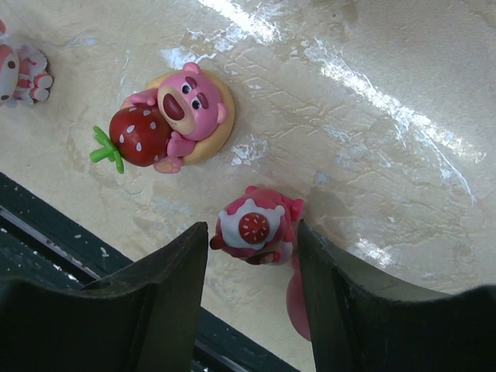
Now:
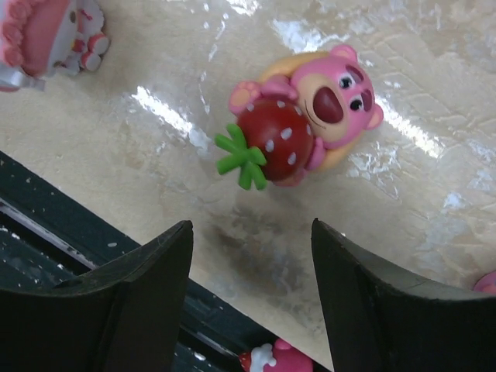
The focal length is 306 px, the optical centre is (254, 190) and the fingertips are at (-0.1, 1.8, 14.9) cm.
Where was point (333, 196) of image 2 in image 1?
[225, 182]
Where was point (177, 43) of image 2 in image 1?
[98, 74]
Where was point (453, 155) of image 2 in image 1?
[314, 139]
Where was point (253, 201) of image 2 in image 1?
[166, 190]
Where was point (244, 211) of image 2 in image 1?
[160, 200]
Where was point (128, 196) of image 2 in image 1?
[77, 193]
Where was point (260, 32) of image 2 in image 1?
[152, 60]
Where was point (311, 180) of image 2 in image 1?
[206, 170]
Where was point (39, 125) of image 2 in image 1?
[14, 143]
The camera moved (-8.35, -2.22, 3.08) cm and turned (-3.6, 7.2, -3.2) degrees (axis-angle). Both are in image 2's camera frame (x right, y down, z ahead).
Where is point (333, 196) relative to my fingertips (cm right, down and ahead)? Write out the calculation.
In image 1: (225, 182)
Lens distortion: small
With the camera's turn undone = (225, 182) rotated by (3.6, -7.2, 3.2) degrees = (186, 160)
Parallax in x = 186 - 333 = -147 px
Pixels from centre = 186 - 254 = -68 px
Depth = (focal length * move right - pixels from centre * move ahead) / parallax = (306 * (-8.35) - (-68) * 3.08) / (-147) = (-2555.1 - (-209.44)) / (-147) = -2345.66 / (-147) = 16.0 cm
Right of the camera = (x - centre x) * depth / focal length = (333 - 254) * 16.0 / 306 = 4.1 cm
Down from the camera = (y - centre y) * depth / focal length = (196 - 190) * 16.0 / 306 = 0.3 cm
From the fingertips = (right, down, depth) - fingertips = (4.1, 0.3, 16.0) - (-0.1, 1.8, 14.9) = (4.2, -1.5, 1.1) cm
Would the fingertips close on that exact spot? no
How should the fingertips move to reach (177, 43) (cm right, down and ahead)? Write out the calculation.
In image 1: (98, 74)
Lens distortion: small
With the camera's turn undone = (98, 74) rotated by (3.6, -7.2, 3.2) degrees = (49, 31)
Parallax in x = 49 - 177 = -128 px
Pixels from centre = 49 - 254 = -205 px
Depth = (focal length * move right - pixels from centre * move ahead) / parallax = (306 * (-8.35) - (-205) * 3.08) / (-128) = (-2555.1 - (-631.4)) / (-128) = -1923.7 / (-128) = 15.0 cm
Right of the camera = (x - centre x) * depth / focal length = (177 - 254) * 15.0 / 306 = -3.8 cm
Down from the camera = (y - centre y) * depth / focal length = (43 - 190) * 15.0 / 306 = -7.2 cm
From the fingertips = (right, down, depth) - fingertips = (-3.8, -7.2, 15.0) - (-0.1, 1.8, 14.9) = (-3.7, -9.0, 0.1) cm
Would the fingertips close on that exact spot? no
